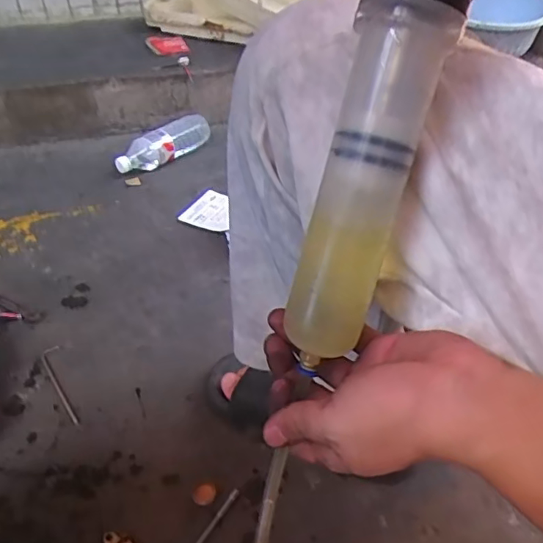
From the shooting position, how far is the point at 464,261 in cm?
30.1

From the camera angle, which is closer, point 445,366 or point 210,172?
point 445,366

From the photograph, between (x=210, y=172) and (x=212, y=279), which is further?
(x=210, y=172)

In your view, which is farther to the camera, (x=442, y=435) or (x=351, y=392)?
(x=351, y=392)

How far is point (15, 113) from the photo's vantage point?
1.169 meters

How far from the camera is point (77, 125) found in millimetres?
1223

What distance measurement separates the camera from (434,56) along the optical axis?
277 millimetres

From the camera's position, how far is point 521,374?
0.867 feet

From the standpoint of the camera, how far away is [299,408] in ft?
1.007

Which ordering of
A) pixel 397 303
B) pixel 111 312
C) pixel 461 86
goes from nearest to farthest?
1. pixel 461 86
2. pixel 397 303
3. pixel 111 312

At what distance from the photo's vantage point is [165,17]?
1359mm

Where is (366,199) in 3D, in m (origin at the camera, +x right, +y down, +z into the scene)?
(0.051, -0.038, 0.291)

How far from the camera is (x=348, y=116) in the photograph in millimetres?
291

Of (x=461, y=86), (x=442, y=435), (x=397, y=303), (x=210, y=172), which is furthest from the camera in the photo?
(x=210, y=172)

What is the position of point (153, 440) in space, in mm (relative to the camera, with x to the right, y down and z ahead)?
(-148, 212, 685)

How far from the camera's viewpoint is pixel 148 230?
3.280 feet

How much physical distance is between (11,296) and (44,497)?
365mm

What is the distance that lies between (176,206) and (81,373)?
0.419m

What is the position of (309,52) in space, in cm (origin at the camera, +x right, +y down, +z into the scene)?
(2.3, -13.1, 32.6)

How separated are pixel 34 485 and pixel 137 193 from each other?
0.605 meters

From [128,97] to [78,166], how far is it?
0.190 m

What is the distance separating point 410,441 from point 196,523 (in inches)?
17.00

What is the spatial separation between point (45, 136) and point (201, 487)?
2.953ft
